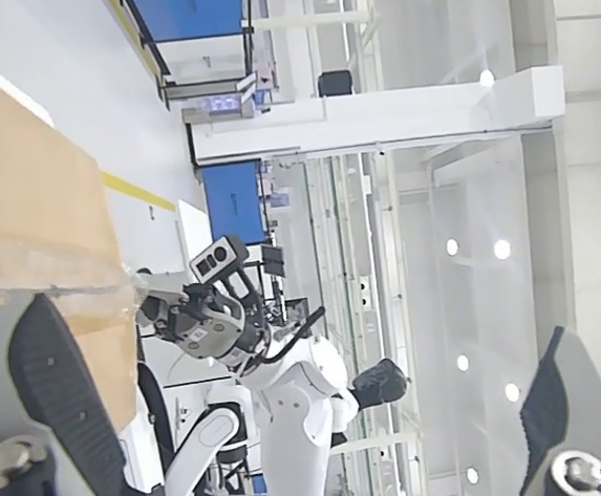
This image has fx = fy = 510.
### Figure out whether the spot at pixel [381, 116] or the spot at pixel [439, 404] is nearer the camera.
The spot at pixel [381, 116] is closer.

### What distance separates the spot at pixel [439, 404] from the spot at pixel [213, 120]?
My estimate is 5.16 meters.

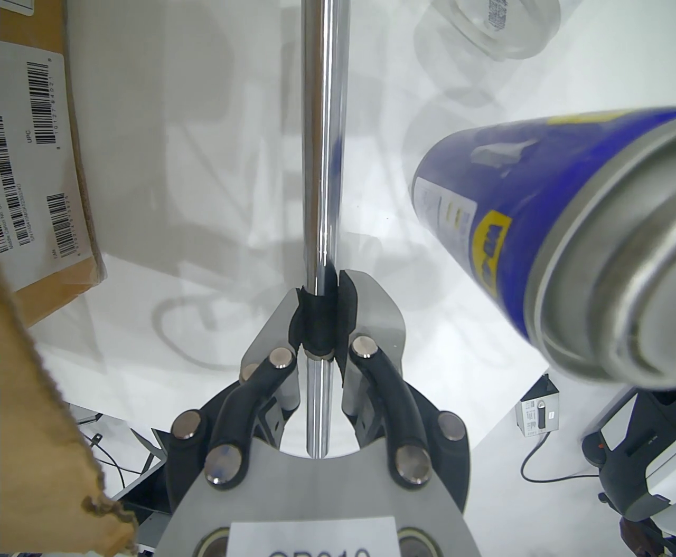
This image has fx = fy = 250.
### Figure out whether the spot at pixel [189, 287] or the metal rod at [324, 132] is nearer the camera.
The metal rod at [324, 132] is closer.

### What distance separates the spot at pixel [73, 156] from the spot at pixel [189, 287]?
My estimate is 0.09 meters.

